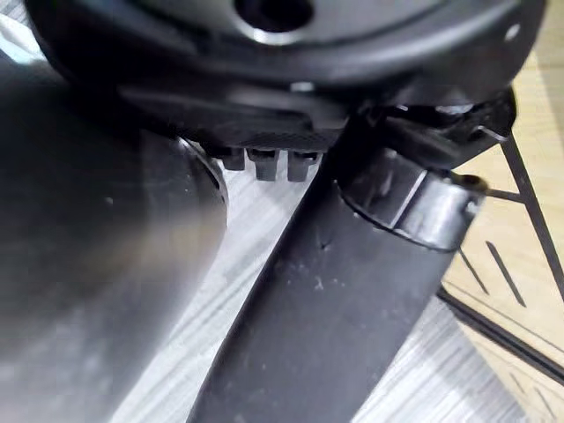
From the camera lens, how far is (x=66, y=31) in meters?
0.040

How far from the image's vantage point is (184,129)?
0.065m

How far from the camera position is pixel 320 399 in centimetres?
5.3

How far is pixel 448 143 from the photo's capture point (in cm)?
5.3

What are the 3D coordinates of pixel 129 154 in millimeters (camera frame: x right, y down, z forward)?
(-40, -18, 63)

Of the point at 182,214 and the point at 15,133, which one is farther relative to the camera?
the point at 182,214

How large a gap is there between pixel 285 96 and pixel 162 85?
2.3cm

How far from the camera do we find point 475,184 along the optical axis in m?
0.056

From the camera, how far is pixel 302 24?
3.8 cm

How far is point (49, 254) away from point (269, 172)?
0.080 metres

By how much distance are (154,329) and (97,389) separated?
0.054 ft

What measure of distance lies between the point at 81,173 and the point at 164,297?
1.40 inches

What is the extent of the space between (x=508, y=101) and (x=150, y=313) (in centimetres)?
9.5

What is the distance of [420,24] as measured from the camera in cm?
3.8

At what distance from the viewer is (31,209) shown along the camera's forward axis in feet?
0.147

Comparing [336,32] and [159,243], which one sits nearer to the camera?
[336,32]

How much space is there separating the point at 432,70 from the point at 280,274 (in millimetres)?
45

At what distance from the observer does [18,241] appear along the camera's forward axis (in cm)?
4.3

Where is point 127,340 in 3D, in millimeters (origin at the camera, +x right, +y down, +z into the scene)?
(-39, 26, 61)

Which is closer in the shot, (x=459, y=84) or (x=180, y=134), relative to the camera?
(x=459, y=84)

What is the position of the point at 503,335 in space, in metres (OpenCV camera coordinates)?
(0.582, 0.300, 0.735)
